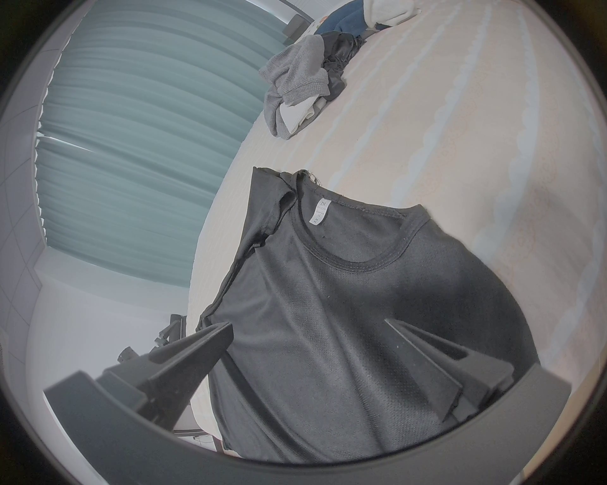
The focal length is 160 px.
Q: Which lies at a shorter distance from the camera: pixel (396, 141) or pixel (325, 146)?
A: Pixel (396, 141).
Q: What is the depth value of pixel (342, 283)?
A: 13.2 centimeters.
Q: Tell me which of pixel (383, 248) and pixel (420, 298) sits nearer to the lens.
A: Pixel (420, 298).
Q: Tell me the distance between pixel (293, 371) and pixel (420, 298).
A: 14.0 centimeters.
